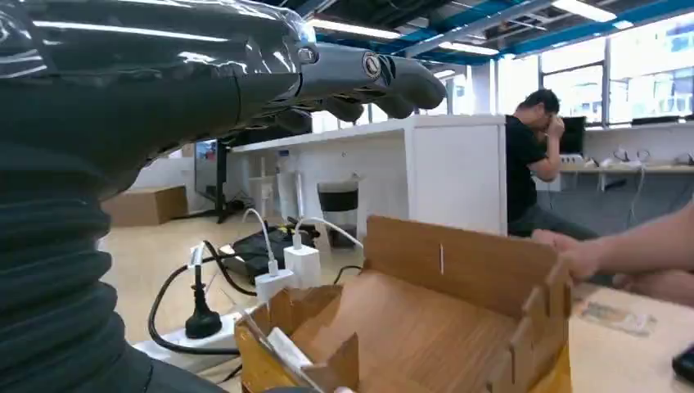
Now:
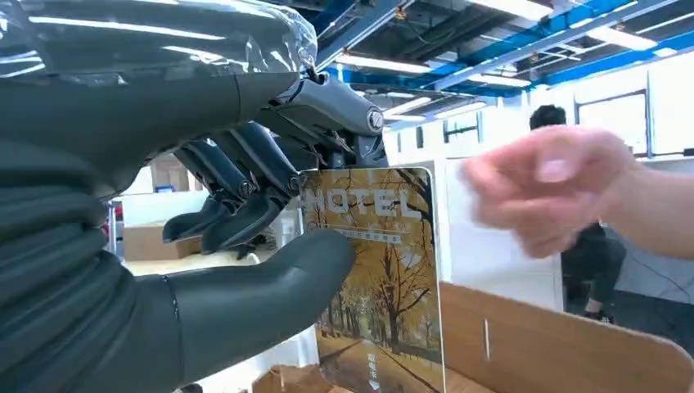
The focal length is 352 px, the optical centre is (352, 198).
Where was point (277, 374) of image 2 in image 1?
[287, 294]
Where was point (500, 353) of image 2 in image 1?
[452, 268]
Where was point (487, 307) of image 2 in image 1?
[443, 236]
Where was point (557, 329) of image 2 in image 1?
[489, 245]
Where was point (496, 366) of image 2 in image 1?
[450, 277]
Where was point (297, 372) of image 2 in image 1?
[301, 294]
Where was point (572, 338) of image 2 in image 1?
[497, 250]
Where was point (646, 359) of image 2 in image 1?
[538, 256]
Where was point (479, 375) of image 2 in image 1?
[438, 286]
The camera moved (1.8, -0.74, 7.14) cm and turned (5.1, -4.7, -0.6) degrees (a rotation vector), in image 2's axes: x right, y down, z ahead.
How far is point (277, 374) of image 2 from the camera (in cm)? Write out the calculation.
Match in image 1: (287, 294)
Lens distortion: small
With the camera's turn undone = (287, 294) rotated by (-5.1, 4.7, 0.6) degrees = (314, 327)
Parallax in y = 327 - 374 = -47 px
Pixels from centre = 327 - 198 = 129 px
Depth = (focal length × move down - pixels from centre × move ahead) / parallax = (352 × (-0.74) - 129 × 7.14) / (-47) = (-260.48 - 921.06) / (-47) = -1181.54 / (-47) = 25.1 cm
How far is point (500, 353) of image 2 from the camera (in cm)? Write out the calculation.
Match in image 1: (452, 268)
Lens distortion: small
With the camera's turn undone = (452, 268) rotated by (-5.1, 4.7, 0.6) degrees = (486, 305)
Parallax in y = 305 - 353 = -48 px
Pixels from centre = 305 - 198 = 107 px
Depth = (focal length × move down - pixels from centre × move ahead) / parallax = (352 × (-0.74) - 107 × 7.14) / (-48) = (-260.48 - 763.98) / (-48) = -1024.46 / (-48) = 21.3 cm
